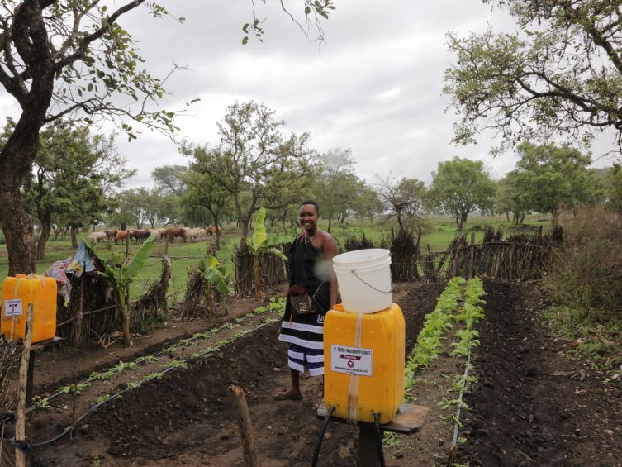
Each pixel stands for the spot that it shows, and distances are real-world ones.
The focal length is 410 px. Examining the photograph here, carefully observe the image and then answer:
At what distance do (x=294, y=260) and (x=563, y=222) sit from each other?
358 inches

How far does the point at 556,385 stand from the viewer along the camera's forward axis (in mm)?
5193

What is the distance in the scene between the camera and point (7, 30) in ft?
18.2

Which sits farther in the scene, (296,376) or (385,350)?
(296,376)

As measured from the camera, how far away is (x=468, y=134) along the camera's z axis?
11900mm

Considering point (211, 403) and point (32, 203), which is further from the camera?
point (32, 203)

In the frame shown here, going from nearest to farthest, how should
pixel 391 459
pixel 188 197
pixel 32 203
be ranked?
pixel 391 459 < pixel 32 203 < pixel 188 197

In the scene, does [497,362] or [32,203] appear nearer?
[497,362]

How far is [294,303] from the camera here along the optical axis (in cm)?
422

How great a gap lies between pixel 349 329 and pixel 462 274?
34.8 ft

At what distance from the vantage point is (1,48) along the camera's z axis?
18.6ft

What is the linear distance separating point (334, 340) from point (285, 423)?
2536mm

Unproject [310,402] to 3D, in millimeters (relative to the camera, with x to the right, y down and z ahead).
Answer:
(-10, 1913, 4679)

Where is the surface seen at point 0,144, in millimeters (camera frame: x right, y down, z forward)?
(-15330, -4400, 20346)

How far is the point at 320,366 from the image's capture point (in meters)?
4.19

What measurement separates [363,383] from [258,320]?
19.7 ft

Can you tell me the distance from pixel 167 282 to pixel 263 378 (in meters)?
2.93

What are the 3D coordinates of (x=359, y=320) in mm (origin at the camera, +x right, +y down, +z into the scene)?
(249, 444, 2123)

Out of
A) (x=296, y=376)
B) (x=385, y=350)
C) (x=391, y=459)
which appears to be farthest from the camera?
(x=296, y=376)

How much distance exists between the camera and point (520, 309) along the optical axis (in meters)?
8.55

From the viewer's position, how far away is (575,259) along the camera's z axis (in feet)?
25.9

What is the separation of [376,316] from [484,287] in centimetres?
862

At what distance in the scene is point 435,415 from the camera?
3.88m
